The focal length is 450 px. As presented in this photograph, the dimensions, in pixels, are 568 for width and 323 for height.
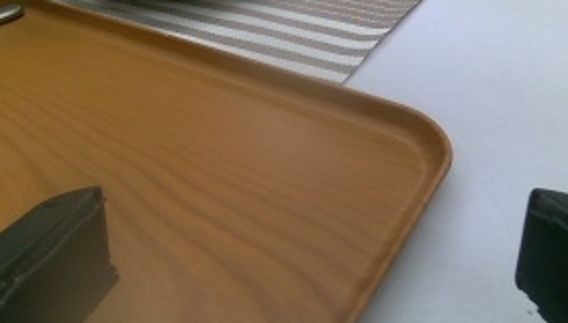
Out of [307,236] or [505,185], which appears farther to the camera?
[505,185]

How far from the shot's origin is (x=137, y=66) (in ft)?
0.904

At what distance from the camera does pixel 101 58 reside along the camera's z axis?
0.285 metres

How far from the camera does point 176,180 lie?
19.8cm

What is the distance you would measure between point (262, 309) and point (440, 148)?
107mm

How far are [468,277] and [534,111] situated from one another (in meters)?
0.119

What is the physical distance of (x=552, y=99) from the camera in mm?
244

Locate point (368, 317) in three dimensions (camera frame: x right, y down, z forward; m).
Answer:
(0.029, 0.054, 0.151)

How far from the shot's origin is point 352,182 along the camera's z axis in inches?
7.65

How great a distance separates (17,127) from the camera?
0.230 metres

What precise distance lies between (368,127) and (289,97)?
48mm

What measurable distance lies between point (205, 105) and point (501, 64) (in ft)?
0.585

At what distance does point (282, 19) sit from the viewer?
0.326m

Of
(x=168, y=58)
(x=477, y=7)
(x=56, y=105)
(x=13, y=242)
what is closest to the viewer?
(x=13, y=242)

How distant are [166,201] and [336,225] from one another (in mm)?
72

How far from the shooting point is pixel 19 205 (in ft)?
0.611

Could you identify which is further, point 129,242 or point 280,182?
point 280,182

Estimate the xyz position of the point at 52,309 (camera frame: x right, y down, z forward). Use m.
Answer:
(-0.035, 0.023, 0.065)

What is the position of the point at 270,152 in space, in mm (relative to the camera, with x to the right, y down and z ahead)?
(-6, -4, 210)

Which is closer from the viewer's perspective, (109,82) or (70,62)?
(109,82)

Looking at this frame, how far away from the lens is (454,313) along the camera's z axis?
0.152 m

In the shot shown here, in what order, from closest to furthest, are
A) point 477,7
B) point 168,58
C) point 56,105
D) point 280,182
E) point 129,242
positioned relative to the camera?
point 129,242 < point 280,182 < point 56,105 < point 168,58 < point 477,7

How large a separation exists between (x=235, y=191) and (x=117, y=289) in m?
0.062
